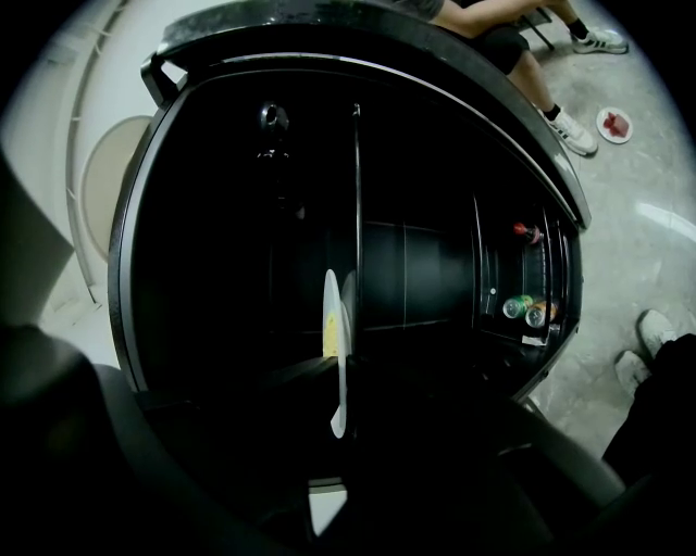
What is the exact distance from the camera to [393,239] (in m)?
0.410

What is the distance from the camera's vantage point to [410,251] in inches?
16.64

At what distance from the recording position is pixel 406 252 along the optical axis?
0.420 meters

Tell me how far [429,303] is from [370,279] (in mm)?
192

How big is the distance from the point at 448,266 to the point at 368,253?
260 mm

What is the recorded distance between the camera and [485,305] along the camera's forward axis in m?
0.490

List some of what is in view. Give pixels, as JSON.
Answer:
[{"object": "shelf", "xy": [357, 217]}]

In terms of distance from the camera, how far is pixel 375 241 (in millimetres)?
401

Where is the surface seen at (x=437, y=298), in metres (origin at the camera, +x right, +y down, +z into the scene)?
(0.263, 0.064, 0.444)

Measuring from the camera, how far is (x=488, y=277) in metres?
0.487

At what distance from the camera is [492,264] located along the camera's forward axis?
48.6cm

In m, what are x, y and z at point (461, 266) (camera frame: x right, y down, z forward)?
(0.360, -0.031, 0.460)

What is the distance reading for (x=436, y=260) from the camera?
0.441 metres
